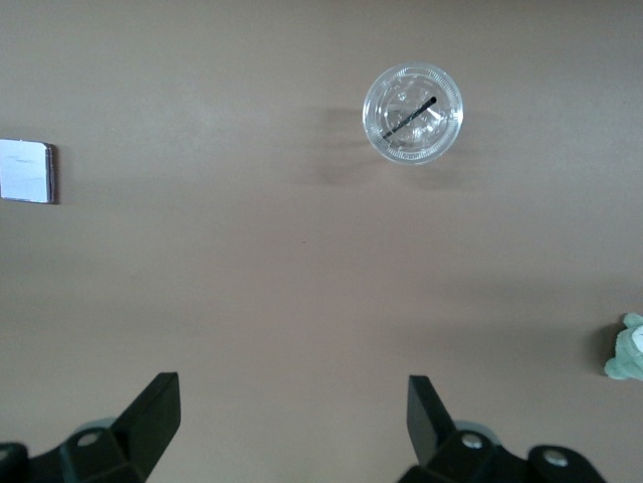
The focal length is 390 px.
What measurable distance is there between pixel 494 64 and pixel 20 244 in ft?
2.406

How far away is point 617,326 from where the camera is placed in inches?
21.46

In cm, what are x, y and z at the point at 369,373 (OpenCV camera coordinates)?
(6.8, 19.7, 58.5)

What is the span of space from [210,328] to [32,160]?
0.351m

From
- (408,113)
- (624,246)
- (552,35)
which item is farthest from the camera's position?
(624,246)

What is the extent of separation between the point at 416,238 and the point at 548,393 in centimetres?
30.5

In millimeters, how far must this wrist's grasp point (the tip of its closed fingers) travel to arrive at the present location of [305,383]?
459

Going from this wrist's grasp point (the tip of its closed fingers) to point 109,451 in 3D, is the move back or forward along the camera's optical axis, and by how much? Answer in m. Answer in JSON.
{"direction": "back", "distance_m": 0.062}

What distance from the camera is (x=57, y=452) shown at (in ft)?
0.342

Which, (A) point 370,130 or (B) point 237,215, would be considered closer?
(A) point 370,130

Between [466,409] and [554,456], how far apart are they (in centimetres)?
54.9

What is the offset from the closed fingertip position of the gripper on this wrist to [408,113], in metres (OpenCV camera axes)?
(0.097, -0.192, 0.232)

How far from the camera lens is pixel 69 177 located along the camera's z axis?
1.869 feet

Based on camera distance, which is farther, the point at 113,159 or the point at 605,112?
the point at 113,159

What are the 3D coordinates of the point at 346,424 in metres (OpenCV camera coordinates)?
(0.034, 0.281, 0.602)

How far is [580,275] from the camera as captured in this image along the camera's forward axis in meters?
0.537

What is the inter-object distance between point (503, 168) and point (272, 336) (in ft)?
1.331

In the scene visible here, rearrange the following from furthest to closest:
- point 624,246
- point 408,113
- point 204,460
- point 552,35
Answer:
1. point 204,460
2. point 624,246
3. point 552,35
4. point 408,113

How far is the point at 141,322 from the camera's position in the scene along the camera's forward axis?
0.599 m

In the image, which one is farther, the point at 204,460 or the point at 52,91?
the point at 204,460

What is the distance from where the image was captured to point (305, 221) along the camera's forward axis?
21.80 inches

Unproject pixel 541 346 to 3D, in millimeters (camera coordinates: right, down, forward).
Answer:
(314, 150, 558)

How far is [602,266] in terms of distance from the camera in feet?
1.748

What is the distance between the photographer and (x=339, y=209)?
548mm

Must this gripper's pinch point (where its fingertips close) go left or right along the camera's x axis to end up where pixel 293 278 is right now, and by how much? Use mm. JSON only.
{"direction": "left", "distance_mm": 33}

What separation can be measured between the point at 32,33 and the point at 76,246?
302mm

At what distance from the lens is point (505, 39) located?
49.6cm
